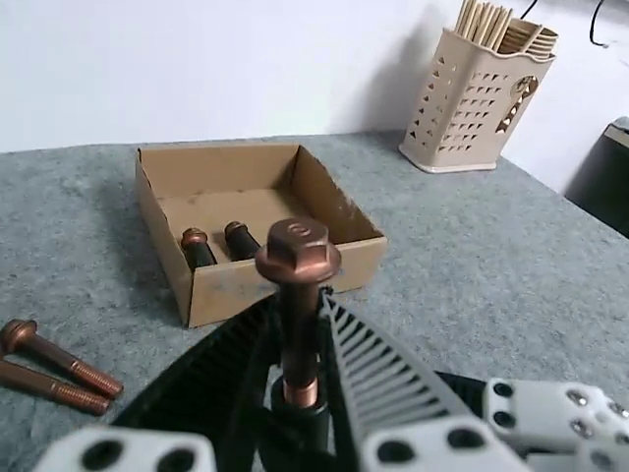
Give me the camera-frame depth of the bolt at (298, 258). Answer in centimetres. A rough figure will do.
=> 11 centimeters
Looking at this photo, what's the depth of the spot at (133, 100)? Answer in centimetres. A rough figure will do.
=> 45 centimeters
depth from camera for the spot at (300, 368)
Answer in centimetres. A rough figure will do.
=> 12 centimeters
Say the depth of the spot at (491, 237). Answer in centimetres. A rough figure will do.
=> 50 centimeters
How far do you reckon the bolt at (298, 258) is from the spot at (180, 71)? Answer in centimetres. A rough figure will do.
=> 41 centimeters
